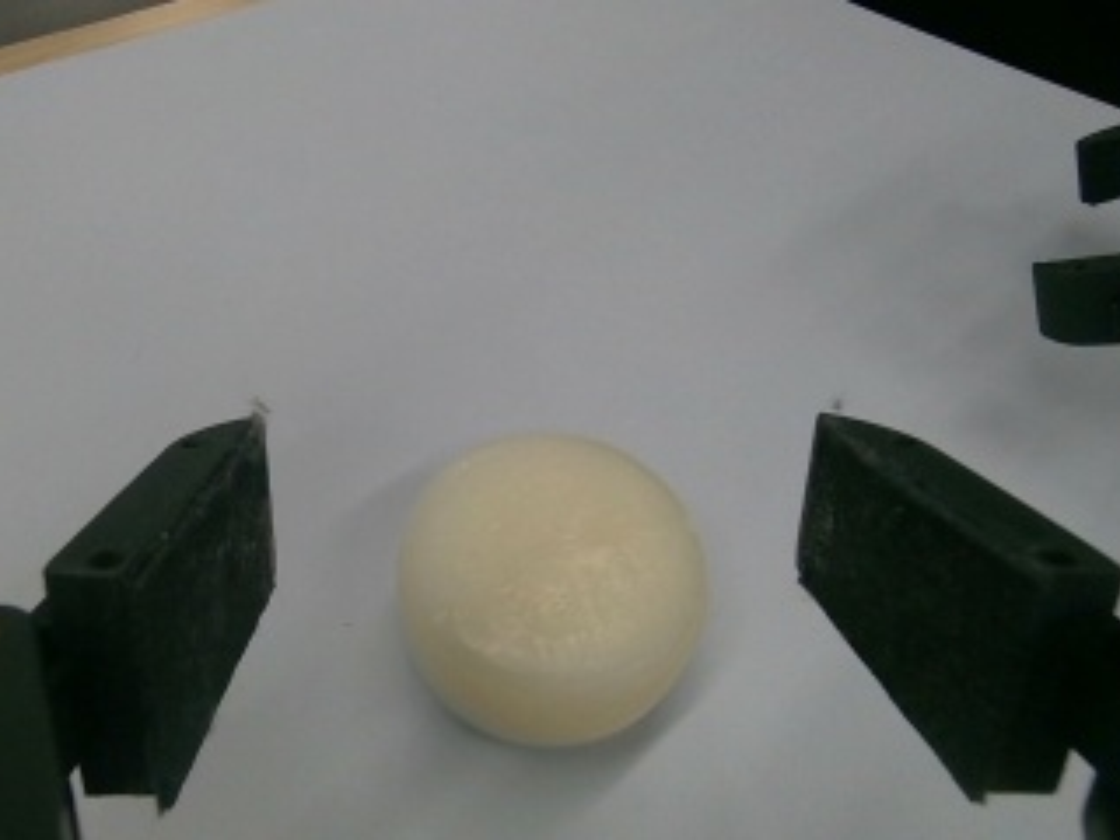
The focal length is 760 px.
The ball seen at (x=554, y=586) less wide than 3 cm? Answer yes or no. no
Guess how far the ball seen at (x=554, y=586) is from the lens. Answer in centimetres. 15 cm from the camera.
